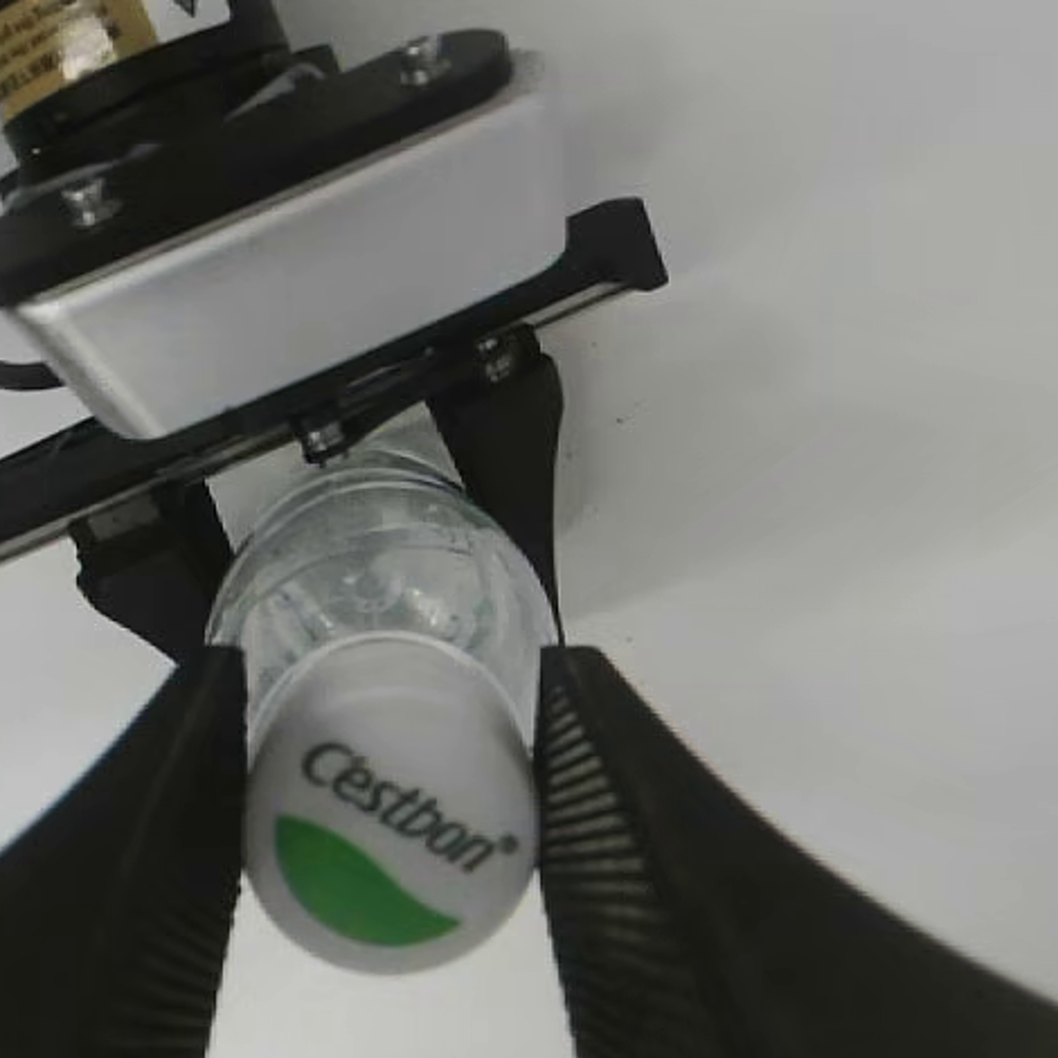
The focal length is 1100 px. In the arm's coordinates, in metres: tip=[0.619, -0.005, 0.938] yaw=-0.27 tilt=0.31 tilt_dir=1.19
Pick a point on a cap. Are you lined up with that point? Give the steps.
Cap: at (390, 831)
Spot straight below the gripper: (396, 730)
Offset right in the picture ≈ -0.002 m
Offset up in the picture ≈ -0.003 m
Picture right, in the arm's axes = (cos(yaw), sin(yaw)) = (cos(-0.27), sin(-0.27)) = (0.964, -0.267)
Picture up, in the arm's axes = (-sin(yaw), cos(yaw)) = (0.267, 0.964)
Move = offset right × picture right + offset up × picture up = -0.002 × (0.964, -0.267) + (-0.003) × (0.267, 0.964) = (-0.003, -0.002) m
New position = tip + move = (0.619, -0.005) + (-0.003, -0.002) = (0.616, -0.007) m
Distance to move = √((-0.003)² + (-0.002)²) = 0.004 m
Lined up (within 0.02 m)? 0.004 < 0.02, so yes
